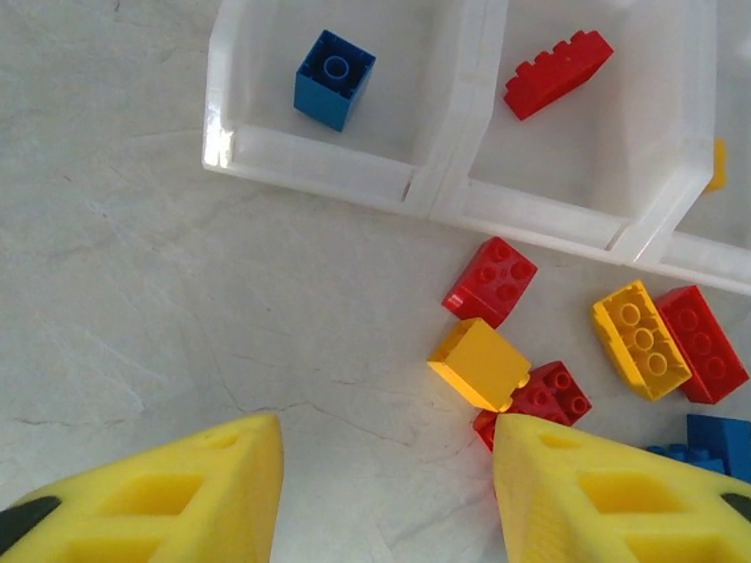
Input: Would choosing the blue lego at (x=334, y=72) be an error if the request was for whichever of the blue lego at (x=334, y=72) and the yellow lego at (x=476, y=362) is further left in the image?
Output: no
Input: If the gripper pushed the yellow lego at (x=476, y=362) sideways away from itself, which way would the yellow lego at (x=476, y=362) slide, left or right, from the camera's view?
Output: right
